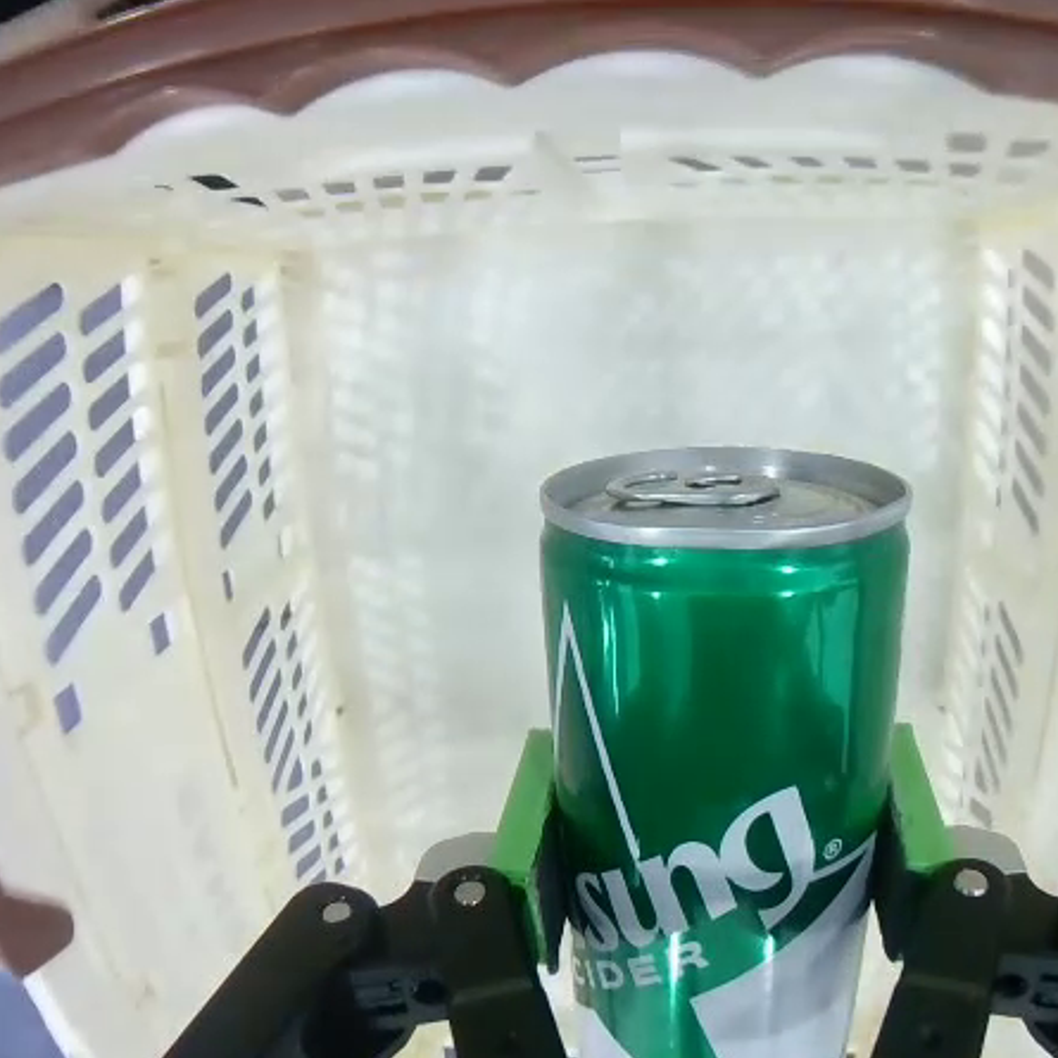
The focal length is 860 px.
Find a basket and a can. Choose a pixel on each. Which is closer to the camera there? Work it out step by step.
Basket: at (286, 265), depth ≈ 26.8 cm
Can: at (723, 586), depth ≈ 10.1 cm
Compare the depths: 10.1 < 26.8
Closer: can
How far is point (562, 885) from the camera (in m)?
0.122
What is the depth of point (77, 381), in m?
0.162
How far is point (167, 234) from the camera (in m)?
0.182
